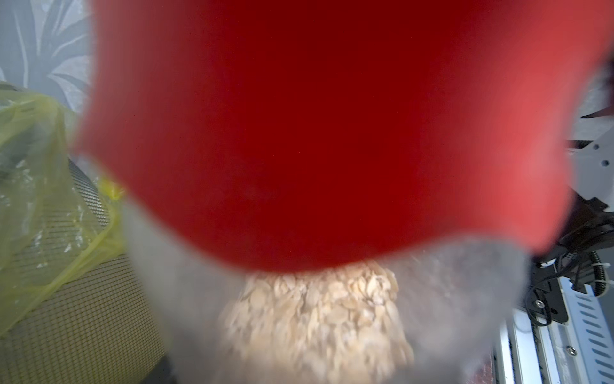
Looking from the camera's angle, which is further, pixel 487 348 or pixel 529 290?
pixel 529 290

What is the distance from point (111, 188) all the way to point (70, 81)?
13.48 inches

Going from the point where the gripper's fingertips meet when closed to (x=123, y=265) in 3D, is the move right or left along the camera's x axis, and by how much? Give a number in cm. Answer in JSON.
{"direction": "left", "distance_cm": 17.0}

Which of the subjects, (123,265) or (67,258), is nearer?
(67,258)

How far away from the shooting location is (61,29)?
36.2 cm

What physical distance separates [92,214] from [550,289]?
21.74 inches

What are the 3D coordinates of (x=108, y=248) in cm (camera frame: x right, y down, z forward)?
(-15.3, 4.2, 16.7)

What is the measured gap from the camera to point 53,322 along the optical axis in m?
0.14

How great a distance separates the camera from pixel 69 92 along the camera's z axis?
0.39 metres

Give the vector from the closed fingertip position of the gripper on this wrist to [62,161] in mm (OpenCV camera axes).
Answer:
(-162, -69, 47)

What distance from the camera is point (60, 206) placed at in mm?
142

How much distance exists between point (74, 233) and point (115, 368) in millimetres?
137

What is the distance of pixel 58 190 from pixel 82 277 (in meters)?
0.06

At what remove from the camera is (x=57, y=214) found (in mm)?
139

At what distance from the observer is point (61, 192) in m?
0.14

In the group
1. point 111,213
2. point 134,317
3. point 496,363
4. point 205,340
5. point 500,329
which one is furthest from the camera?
point 500,329

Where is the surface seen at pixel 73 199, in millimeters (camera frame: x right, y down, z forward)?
(-166, 6, 153)

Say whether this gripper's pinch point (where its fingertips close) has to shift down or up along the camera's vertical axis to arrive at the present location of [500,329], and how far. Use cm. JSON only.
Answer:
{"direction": "down", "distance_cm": 12.9}

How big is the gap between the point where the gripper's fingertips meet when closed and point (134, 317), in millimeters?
218

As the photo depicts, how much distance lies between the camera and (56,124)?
0.453ft

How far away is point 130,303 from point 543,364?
48.9 cm

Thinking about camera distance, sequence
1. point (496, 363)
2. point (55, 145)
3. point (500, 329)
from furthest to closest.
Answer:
point (500, 329)
point (496, 363)
point (55, 145)

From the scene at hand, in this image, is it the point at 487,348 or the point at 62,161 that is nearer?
the point at 62,161

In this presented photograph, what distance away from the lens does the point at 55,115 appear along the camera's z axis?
13.8 centimetres

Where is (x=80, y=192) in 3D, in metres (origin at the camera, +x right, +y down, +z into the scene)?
(-0.173, 0.001, 0.165)

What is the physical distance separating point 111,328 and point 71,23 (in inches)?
19.11

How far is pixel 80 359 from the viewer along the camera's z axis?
0.544ft
